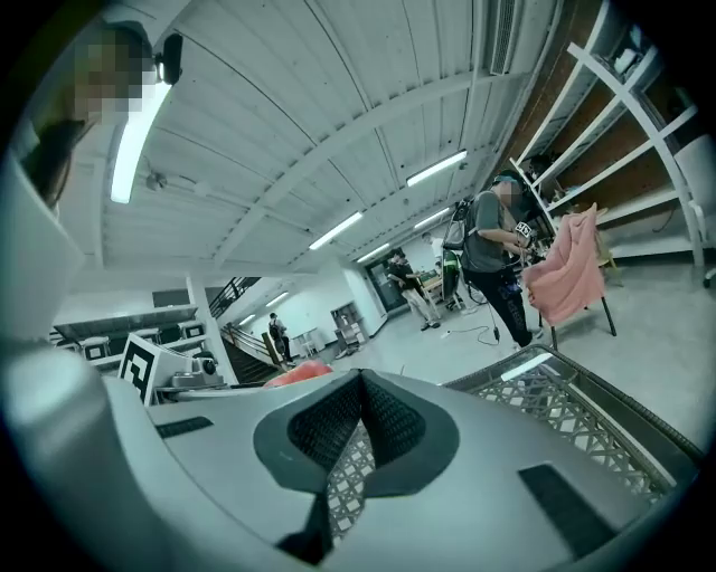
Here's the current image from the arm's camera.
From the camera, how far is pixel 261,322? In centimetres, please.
It's 510.9 cm away.

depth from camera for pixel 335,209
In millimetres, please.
It's about 3129 mm away.

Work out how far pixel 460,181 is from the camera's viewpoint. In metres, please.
The camera is 3.857 m from pixel 460,181.

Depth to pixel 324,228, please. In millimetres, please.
Pixel 324,228 sits about 3610 mm away.

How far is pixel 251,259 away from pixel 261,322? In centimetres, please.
They're about 270.2 cm apart.

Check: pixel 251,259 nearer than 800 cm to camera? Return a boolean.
true

